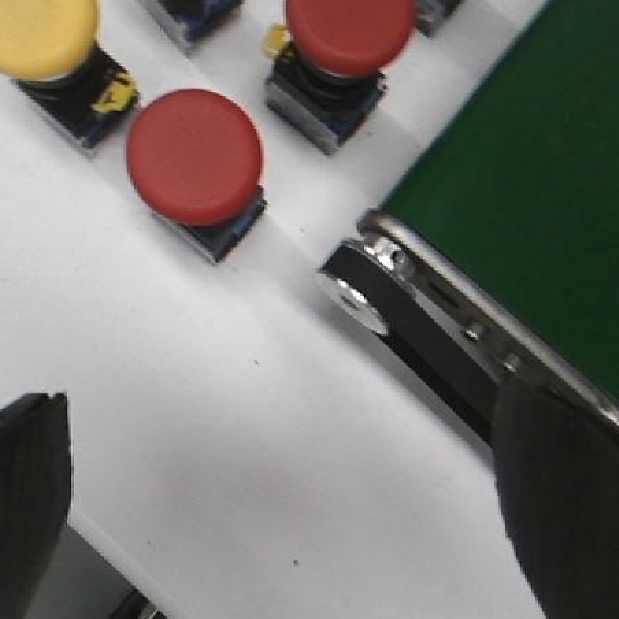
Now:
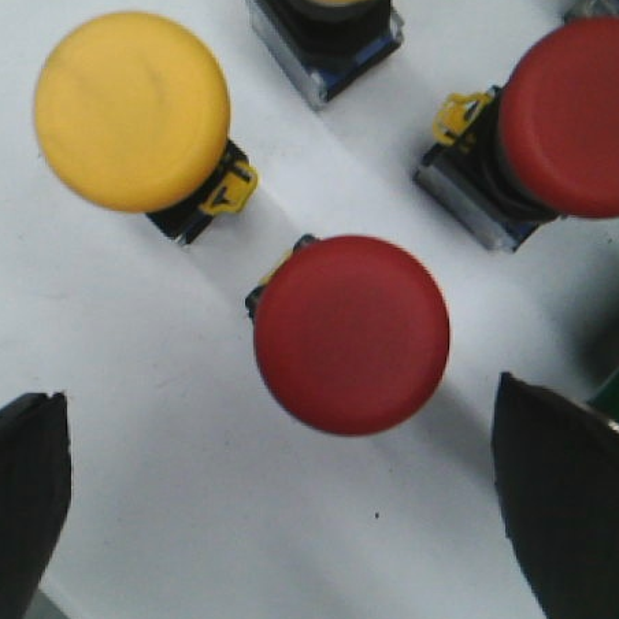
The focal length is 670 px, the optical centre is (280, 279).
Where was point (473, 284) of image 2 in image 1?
[317, 180]
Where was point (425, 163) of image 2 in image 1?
[267, 83]
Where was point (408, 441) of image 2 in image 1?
[275, 302]
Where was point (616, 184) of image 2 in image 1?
[363, 48]
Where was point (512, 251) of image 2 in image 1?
[339, 146]
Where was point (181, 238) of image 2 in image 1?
[84, 140]
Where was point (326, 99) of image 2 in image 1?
[191, 40]
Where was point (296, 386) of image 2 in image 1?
[155, 190]
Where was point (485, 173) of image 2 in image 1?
[300, 72]
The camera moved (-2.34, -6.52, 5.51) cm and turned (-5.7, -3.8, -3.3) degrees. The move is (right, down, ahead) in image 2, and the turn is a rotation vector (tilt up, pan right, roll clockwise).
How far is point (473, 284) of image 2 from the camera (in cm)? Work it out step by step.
In image 1: (317, 180)
Lens distortion: small
With the camera's turn undone = (317, 180) rotated by (5.7, 3.8, 3.3) degrees = (371, 113)
Parallax in y = 113 - 284 = -171 px
Pixels from centre = 113 - 279 = -166 px
Depth = (focal length * move down - pixels from centre * move ahead) / parallax = (670 * (-6.52) - (-166) * 5.51) / (-171) = (-4368.4 - (-914.66)) / (-171) = -3453.74 / (-171) = 20.2 cm
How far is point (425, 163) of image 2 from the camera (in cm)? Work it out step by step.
In image 1: (267, 83)
Lens distortion: small
With the camera's turn undone = (267, 83) rotated by (5.7, 3.8, 3.3) degrees = (325, 9)
Parallax in y = 9 - 163 = -154 px
Pixels from centre = 9 - 279 = -270 px
Depth = (focal length * move down - pixels from centre * move ahead) / parallax = (670 * (-6.52) - (-270) * 5.51) / (-154) = (-4368.4 - (-1487.7)) / (-154) = -2880.7 / (-154) = 18.7 cm
